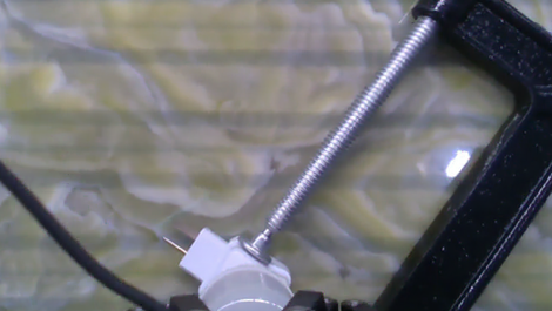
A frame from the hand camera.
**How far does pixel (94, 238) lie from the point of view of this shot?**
34.1 centimeters

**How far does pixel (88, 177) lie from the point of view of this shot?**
34.2 centimeters

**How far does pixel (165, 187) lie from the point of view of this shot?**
34.2 centimeters

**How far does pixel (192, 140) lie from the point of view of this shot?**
34.2 centimeters

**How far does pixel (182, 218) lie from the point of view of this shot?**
34.2 centimeters

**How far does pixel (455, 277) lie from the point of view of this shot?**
33.1 centimeters

